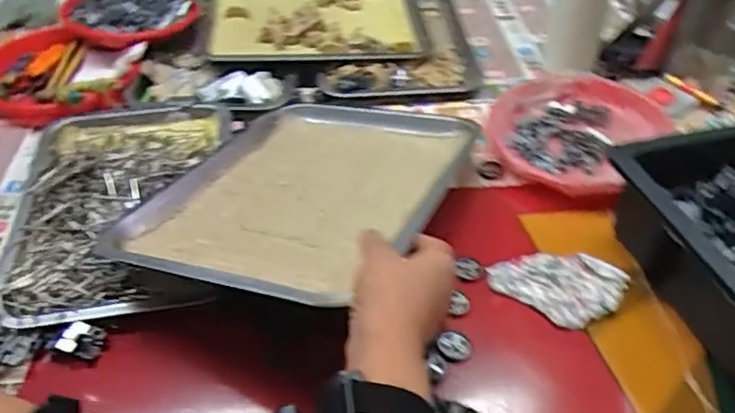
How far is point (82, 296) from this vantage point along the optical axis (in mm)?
557

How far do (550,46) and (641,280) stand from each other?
46.0 centimetres

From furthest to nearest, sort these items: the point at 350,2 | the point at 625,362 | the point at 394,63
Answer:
the point at 350,2 > the point at 394,63 > the point at 625,362

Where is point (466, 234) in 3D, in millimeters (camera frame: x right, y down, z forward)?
(108, 31, 690)

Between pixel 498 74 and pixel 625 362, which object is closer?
pixel 625 362

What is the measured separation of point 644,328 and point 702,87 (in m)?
0.423

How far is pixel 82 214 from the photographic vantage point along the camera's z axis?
0.619 m

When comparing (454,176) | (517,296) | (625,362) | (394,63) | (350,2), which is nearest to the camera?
(625,362)

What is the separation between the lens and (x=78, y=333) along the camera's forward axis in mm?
526

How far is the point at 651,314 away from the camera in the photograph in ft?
1.762

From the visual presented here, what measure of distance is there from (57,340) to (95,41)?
1.617 feet

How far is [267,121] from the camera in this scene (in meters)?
0.778

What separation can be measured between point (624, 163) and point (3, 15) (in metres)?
0.974

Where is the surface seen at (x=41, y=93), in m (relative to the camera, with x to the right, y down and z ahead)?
(-0.410, -0.142, 0.795)

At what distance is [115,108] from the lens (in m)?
0.786

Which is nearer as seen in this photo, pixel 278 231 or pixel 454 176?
pixel 278 231

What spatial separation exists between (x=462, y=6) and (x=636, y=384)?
2.305ft

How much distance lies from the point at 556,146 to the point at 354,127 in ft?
0.787

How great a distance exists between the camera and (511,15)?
1028mm

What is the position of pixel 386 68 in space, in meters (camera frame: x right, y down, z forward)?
(0.025, -0.182, 0.836)

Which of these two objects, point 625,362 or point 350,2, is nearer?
point 625,362

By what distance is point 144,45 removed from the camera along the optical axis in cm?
85.8

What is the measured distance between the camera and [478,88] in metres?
0.820
